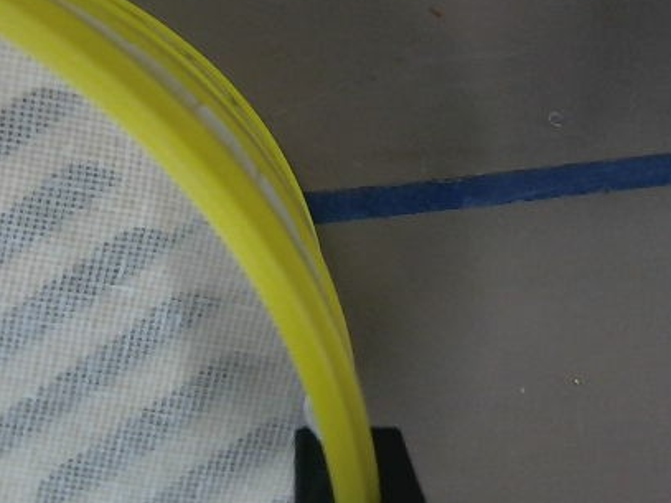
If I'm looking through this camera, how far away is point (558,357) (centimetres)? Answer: 25.6 cm.
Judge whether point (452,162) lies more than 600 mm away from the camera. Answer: No.
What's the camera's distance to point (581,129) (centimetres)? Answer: 24.0 cm.
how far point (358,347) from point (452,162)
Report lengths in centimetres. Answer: 6.6 cm.
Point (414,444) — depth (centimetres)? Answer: 25.8 cm.
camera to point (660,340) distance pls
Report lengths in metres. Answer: 0.259 m.
